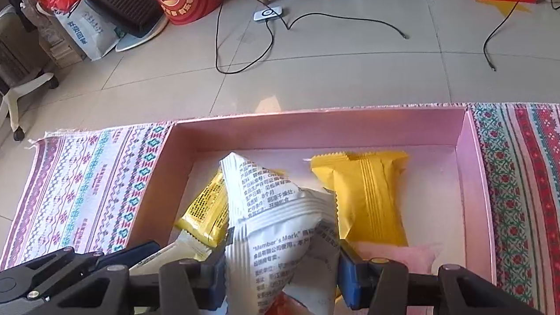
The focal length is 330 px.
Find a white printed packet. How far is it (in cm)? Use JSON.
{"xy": [284, 244], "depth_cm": 11.1}
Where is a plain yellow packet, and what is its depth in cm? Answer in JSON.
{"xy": [362, 181], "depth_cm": 20.0}
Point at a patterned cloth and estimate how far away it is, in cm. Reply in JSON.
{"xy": [86, 184], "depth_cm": 34.5}
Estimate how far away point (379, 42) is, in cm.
81.5
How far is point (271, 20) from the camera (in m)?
0.99
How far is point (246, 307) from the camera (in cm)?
11.3
